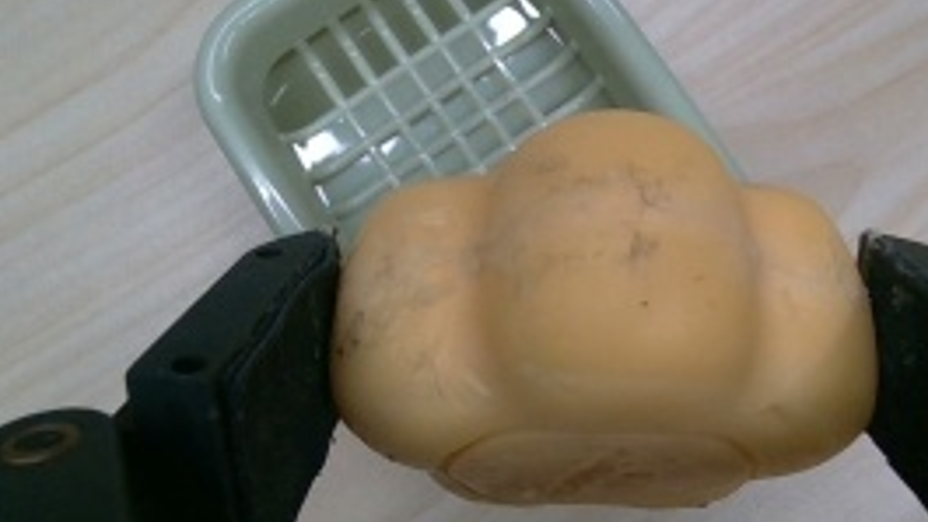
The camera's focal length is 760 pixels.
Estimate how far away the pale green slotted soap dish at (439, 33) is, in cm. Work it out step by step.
Actual size ≈ 8.6 cm
Opposite edges: (274, 229), (615, 1)
Apparent size = sqrt((615 - 274)^2 + (229 - 1)^2) = 410 px
Depth = focal length * actual size / apparent size = 760 * 8.6 / 410 = 15.9 cm
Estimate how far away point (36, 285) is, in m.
0.187
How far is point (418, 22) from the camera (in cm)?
17.1
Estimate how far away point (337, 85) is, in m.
0.171
